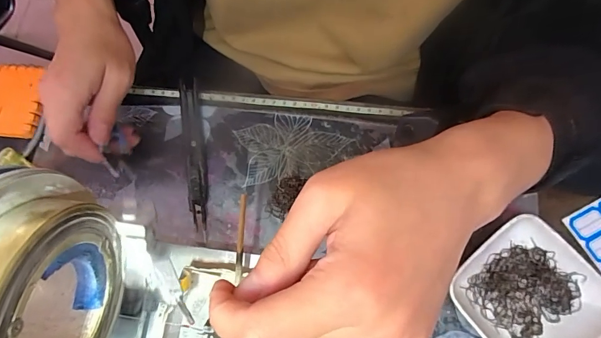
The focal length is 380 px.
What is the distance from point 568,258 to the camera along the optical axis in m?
0.303

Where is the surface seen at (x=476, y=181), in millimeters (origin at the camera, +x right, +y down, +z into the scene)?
(80, 6, 178)

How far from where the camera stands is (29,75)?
361mm

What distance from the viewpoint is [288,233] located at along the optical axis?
16.5cm

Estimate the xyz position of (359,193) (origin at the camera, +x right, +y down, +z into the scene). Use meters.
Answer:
(0.024, 0.010, 0.159)

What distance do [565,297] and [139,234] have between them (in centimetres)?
31.8

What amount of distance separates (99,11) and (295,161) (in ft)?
0.692

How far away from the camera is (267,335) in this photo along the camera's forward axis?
0.133 meters

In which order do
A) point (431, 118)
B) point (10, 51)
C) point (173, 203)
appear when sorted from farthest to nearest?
point (10, 51) > point (173, 203) > point (431, 118)

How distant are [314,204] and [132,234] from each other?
0.110 m

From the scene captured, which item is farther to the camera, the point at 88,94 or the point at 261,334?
the point at 88,94

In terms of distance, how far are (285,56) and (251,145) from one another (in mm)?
167

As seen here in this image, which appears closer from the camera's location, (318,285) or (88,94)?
(318,285)

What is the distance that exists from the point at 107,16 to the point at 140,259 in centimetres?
22.2

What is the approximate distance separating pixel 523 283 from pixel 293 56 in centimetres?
33.2

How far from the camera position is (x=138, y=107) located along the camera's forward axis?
35.9 centimetres

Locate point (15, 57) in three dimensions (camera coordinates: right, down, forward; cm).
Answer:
(-85.7, -33.5, 110.0)

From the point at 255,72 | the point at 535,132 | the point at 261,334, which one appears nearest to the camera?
the point at 261,334

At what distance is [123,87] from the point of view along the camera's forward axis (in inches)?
11.96

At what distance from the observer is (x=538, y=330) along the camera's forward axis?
300 millimetres

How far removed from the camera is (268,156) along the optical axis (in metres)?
0.345

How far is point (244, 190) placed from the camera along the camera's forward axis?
338 millimetres

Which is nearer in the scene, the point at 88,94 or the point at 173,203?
the point at 88,94
